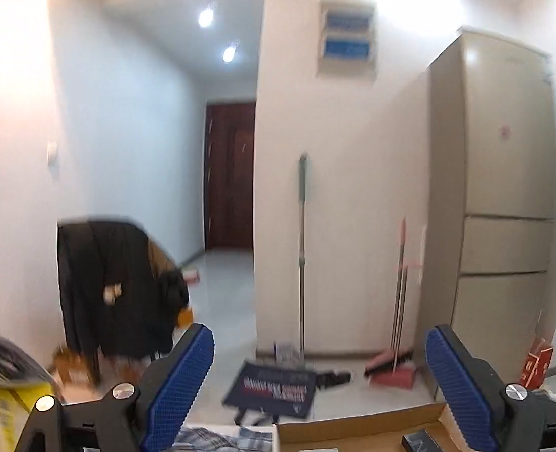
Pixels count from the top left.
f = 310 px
point (227, 56) to point (196, 23) straight line (metres): 0.92
point (244, 260) / point (76, 154) distance (metres): 2.65
direct distance point (226, 301)–point (116, 121) (metres): 1.82
point (116, 121) distance to camera (metres): 2.19
point (227, 56) distance to camera (metres): 3.15
point (196, 23) distance from lens (metres): 2.25
point (244, 260) depth value (metres): 4.03
lens-to-point (373, 234) distance (metres): 1.58
